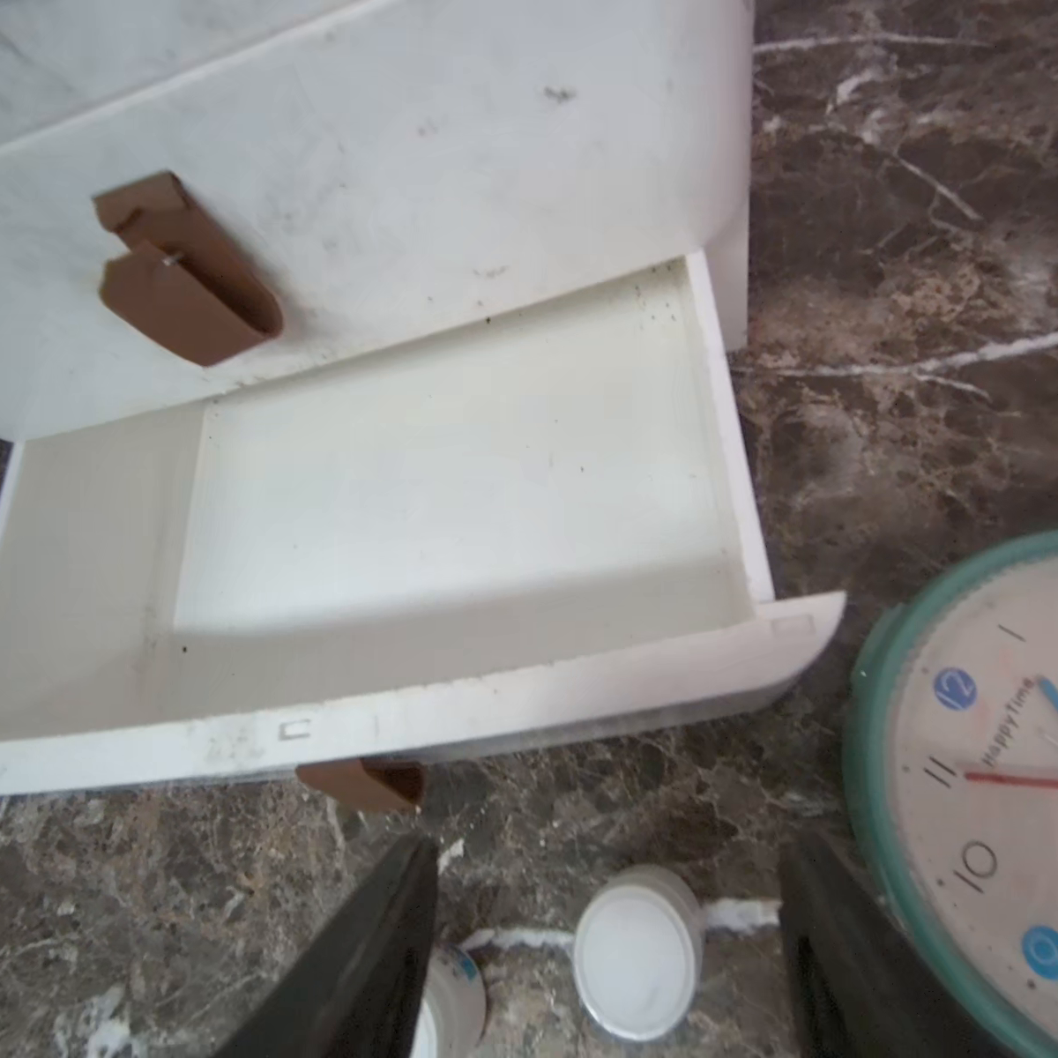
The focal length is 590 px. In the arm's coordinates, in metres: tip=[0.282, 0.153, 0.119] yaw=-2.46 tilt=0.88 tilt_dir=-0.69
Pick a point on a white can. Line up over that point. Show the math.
White can: at (642, 923)
Spot straight below the gripper: (677, 832)
Error right in the picture ≈ -0.006 m
Error up in the picture ≈ -0.018 m
Picture right, in the arm's axes = (cos(yaw), sin(yaw)) = (cos(-2.46), sin(-2.46)) = (-0.777, -0.630)
Picture up, in the arm's axes = (-sin(yaw), cos(yaw)) = (0.630, -0.777)
Move = error right * picture right + error up * picture up = -0.006 * (-0.777, -0.630) + (-0.018) * (0.630, -0.777) = (-0.007, 0.018) m
Target = tip + move = (0.282, 0.153) + (-0.007, 0.018) = (0.275, 0.171) m
Length of the move = sqrt((-0.007)^2 + 0.018^2) = 0.019 m
Lined up before moving (within 0.02 m)? 0.019 < 0.02, so yes
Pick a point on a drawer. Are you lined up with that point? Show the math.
Drawer: at (430, 548)
Spot straight below the gripper: (677, 832)
Error right in the picture ≈ -0.092 m
Error up in the picture ≈ 0.094 m
Picture right, in the arm's axes = (cos(yaw), sin(yaw)) = (cos(-2.46), sin(-2.46)) = (-0.777, -0.630)
Picture up, in the arm's axes = (-sin(yaw), cos(yaw)) = (0.630, -0.777)
Move = error right * picture right + error up * picture up = -0.092 * (-0.777, -0.630) + 0.094 * (0.630, -0.777) = (0.131, -0.015) m
Target = tip + move = (0.282, 0.153) + (0.131, -0.015) = (0.413, 0.138) m
Length of the move = sqrt(0.131^2 + (-0.015)^2) = 0.132 m
Lined up (within 0.02 m)? 0.132 >= 0.02, so no
